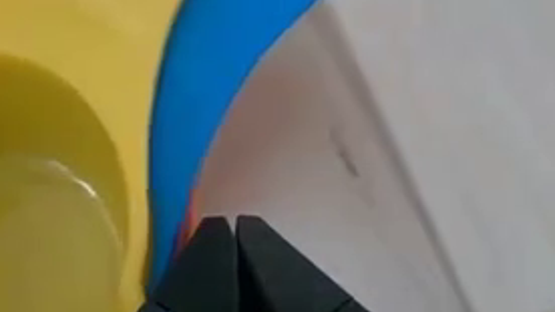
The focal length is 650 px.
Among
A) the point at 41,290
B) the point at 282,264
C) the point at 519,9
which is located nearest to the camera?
the point at 282,264

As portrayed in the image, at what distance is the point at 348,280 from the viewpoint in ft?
0.52

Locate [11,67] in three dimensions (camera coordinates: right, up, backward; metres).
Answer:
(-0.046, 0.015, -0.107)

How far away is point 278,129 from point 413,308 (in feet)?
0.18

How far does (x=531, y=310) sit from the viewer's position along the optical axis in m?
0.16

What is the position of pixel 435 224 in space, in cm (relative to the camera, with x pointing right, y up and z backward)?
(3.6, -1.6, -16.5)

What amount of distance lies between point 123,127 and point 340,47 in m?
0.09

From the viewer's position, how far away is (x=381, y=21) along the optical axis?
185mm

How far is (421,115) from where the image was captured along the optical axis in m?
0.17

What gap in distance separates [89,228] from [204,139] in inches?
1.20

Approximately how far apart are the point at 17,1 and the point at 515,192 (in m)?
0.12

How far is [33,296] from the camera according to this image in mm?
118

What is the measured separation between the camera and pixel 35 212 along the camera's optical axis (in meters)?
0.12

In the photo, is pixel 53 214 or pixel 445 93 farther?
pixel 445 93

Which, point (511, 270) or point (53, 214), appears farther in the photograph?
point (511, 270)

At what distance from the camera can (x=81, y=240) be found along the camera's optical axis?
0.12 meters

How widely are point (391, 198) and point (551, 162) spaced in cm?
3.9

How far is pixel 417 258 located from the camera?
0.531 ft

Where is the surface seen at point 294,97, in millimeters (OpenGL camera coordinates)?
(4, 15, -176)

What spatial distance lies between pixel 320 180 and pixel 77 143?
0.231ft

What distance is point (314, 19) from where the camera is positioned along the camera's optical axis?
18.5cm

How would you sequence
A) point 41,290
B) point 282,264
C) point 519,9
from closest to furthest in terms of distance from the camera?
point 282,264 → point 41,290 → point 519,9

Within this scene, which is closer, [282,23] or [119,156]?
[119,156]
